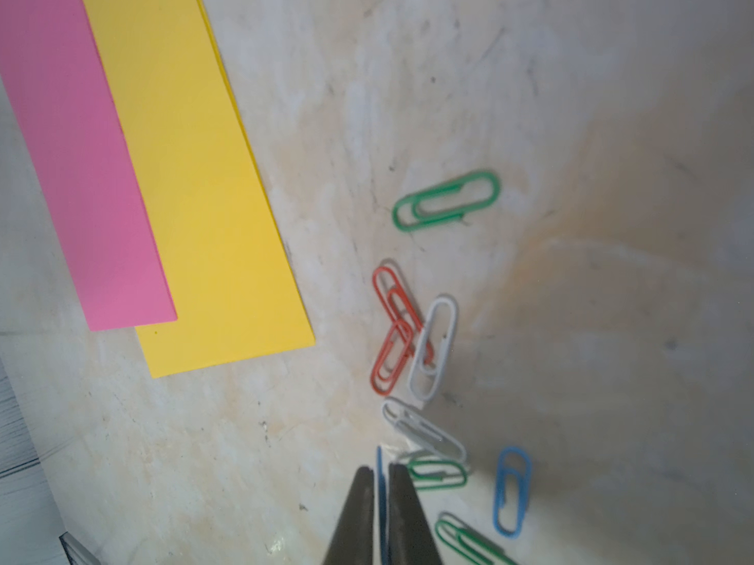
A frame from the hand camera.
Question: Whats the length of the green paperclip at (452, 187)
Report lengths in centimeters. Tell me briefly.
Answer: Estimated 2.8 cm.

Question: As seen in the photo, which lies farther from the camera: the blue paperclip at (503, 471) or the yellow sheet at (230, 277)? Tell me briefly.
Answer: The yellow sheet, it's more distant.

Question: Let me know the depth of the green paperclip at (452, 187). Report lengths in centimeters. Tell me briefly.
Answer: Maybe 8.1 cm.

